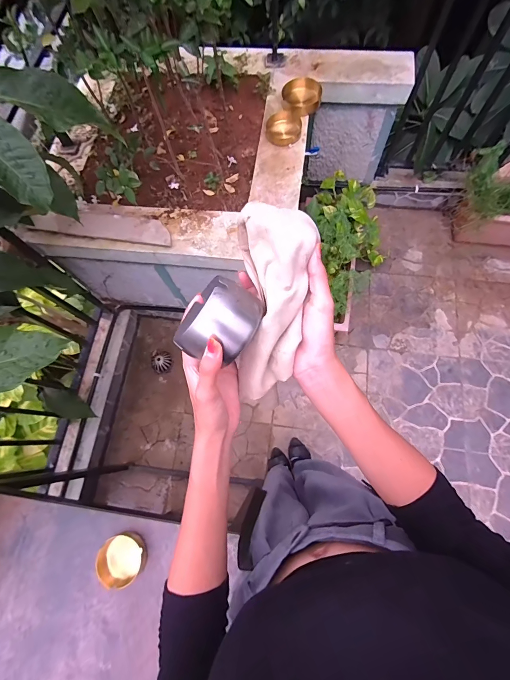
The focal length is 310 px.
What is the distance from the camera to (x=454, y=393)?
1336mm

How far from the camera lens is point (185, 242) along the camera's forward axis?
0.944m

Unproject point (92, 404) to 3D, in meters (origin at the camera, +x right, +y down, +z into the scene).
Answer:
(-0.708, 0.279, 1.342)

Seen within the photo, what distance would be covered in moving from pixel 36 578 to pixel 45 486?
2.210ft

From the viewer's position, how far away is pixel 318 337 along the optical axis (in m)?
0.295

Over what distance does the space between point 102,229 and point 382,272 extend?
1.266 m

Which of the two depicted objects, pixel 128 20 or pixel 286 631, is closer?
pixel 286 631

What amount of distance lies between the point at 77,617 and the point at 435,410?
1352 millimetres

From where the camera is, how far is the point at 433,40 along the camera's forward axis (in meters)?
1.045

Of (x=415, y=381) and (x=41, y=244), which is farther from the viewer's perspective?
(x=415, y=381)

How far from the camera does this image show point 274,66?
1.134 m

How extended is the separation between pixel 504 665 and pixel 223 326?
0.265m

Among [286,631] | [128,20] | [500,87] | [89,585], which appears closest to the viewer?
[286,631]

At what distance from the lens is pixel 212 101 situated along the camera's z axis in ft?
3.682

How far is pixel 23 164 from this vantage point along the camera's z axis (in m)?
0.576

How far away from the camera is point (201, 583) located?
0.308m

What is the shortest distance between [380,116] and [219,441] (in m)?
1.438

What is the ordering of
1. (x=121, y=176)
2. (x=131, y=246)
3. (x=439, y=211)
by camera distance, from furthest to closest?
(x=439, y=211) → (x=131, y=246) → (x=121, y=176)

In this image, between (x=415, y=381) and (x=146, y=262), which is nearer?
(x=146, y=262)

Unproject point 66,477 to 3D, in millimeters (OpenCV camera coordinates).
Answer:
(-735, 538, 1208)

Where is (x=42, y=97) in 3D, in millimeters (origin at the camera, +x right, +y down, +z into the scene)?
(-433, -495, 630)

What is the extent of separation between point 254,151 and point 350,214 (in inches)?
18.25

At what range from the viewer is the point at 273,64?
1140 mm
